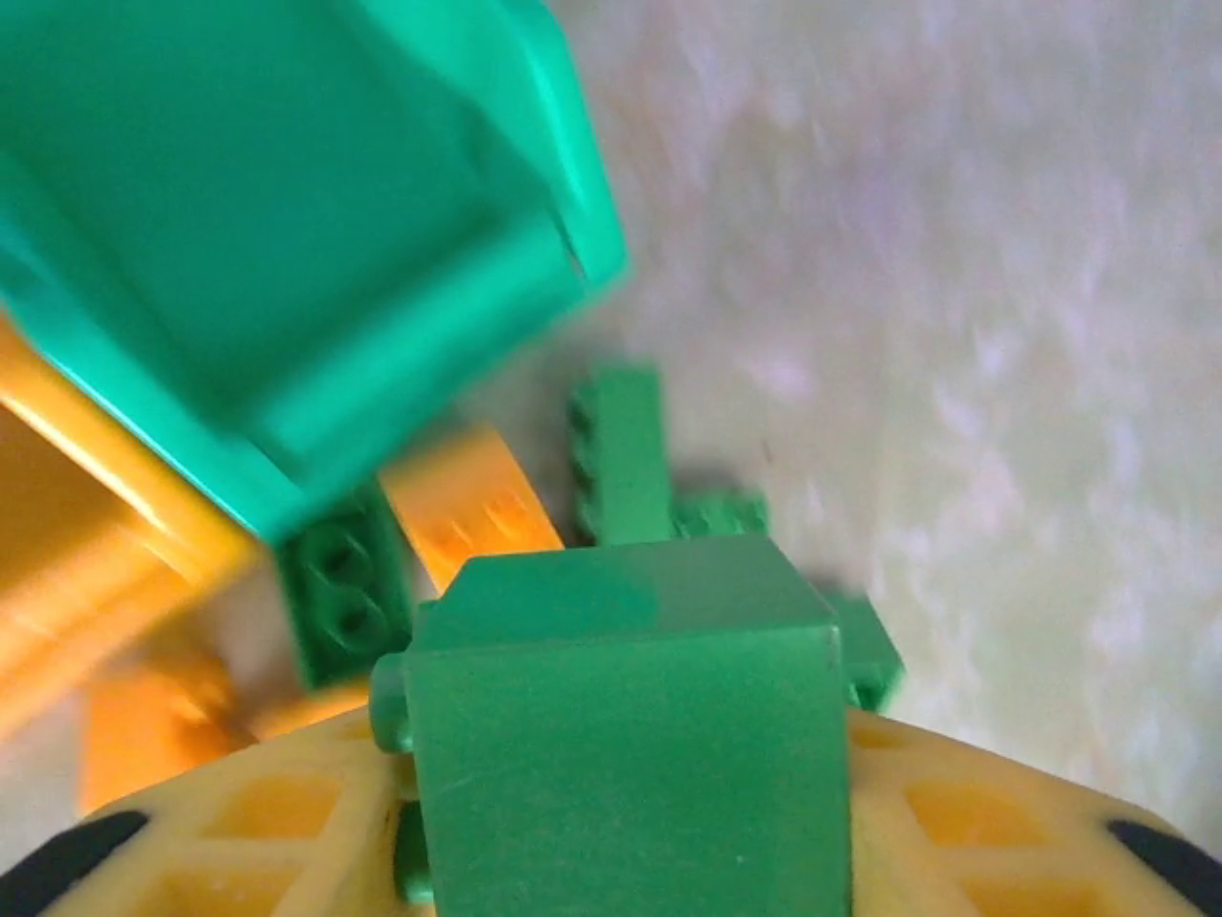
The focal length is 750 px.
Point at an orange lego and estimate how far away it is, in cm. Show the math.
Position in the image: (464, 505)
Opposite edges: (410, 544), (528, 481)
Size in the image = √((528 − 410)² + (544 − 481)²) = 134 px
Physical size ≈ 3.2 cm
Depth = focal length × physical size ÷ size in the image = 750 × 3.2 ÷ 134 = 17.9 cm
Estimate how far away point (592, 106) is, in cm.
24.4
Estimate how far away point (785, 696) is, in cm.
6.1
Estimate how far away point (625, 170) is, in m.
0.24
